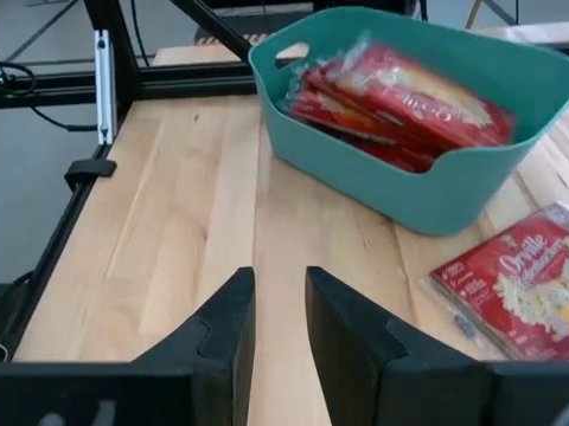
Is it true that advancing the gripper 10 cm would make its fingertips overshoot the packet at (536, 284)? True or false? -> false
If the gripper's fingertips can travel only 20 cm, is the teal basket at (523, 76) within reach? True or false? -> false
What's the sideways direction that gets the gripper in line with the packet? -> right
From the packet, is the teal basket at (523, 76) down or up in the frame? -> up
